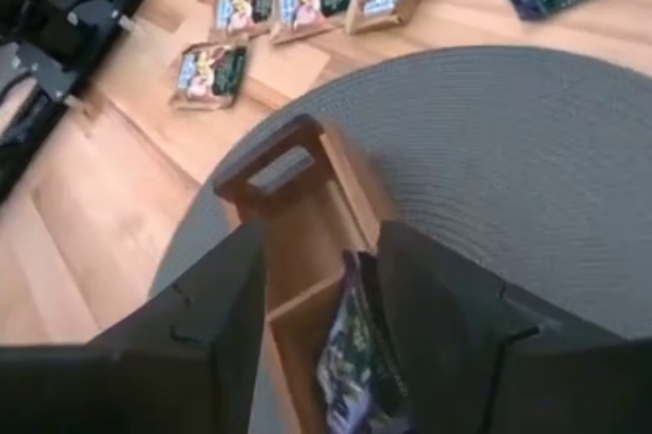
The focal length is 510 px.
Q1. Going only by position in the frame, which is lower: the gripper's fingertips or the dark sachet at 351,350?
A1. The dark sachet at 351,350

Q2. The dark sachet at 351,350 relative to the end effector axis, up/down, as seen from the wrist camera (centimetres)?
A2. 9.0 cm down

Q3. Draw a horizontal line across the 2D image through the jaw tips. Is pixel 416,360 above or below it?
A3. Below

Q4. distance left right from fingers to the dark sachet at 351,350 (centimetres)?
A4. 1.9 cm right

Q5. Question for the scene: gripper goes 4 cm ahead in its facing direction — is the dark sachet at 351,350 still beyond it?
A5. Yes

